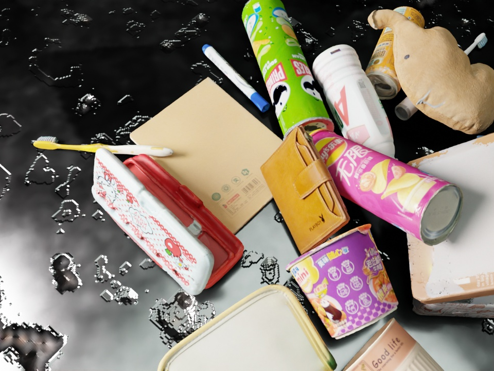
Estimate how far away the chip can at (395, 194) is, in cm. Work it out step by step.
Opposite edges: (309, 135), (462, 201)
Actual size parallel to the image plane: about 19.6 cm
Apparent size = sqrt((462 - 309)^2 + (201 - 135)^2) = 167 px
Focal length: about 470 px
Depth = focal length * actual size / apparent size = 470 * 19.6 / 167 = 55.2 cm
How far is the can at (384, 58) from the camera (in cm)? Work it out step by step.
Opposite edges: (414, 8), (379, 98)
Actual size parallel to the image plane: about 14.7 cm
Apparent size = sqrt((414 - 379)^2 + (98 - 8)^2) = 97 px
Depth = focal length * actual size / apparent size = 470 * 14.7 / 97 = 71.2 cm
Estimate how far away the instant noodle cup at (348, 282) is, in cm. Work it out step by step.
Opposite edges: (286, 270), (370, 225)
Actual size parallel to the image plane: about 10.9 cm
Apparent size = sqrt((370 - 286)^2 + (270 - 225)^2) = 95 px
Depth = focal length * actual size / apparent size = 470 * 10.9 / 95 = 53.9 cm
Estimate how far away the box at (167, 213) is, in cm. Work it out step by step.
Opposite edges: (96, 151), (222, 277)
Actual size parallel to the image plane: about 21.2 cm
Apparent size = sqrt((222 - 96)^2 + (277 - 151)^2) = 178 px
Depth = focal length * actual size / apparent size = 470 * 21.2 / 178 = 56.0 cm
